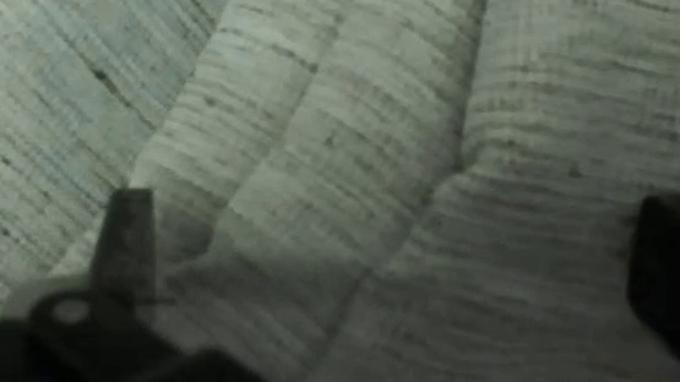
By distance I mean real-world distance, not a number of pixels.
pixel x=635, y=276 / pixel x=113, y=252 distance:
4 inches.
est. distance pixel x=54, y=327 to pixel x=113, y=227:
1 inch.
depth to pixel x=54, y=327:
4 inches.
